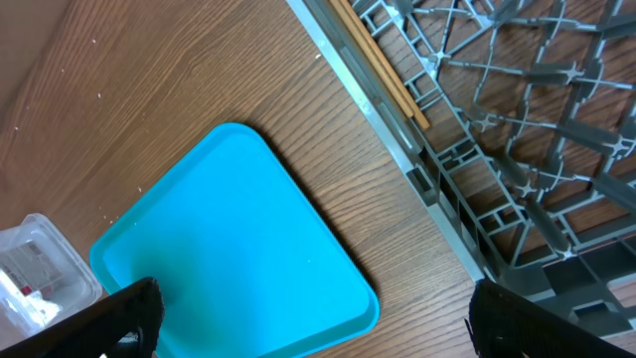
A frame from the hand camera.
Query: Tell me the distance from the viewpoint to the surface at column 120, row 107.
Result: ~43.3 centimeters
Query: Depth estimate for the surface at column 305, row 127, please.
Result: ~35.3 centimeters
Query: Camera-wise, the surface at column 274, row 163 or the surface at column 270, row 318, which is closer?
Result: the surface at column 274, row 163
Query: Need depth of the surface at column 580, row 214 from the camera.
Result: ~28.2 centimeters
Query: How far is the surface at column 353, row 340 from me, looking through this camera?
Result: ~41.5 centimeters
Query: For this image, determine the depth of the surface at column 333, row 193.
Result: ~36.5 centimeters
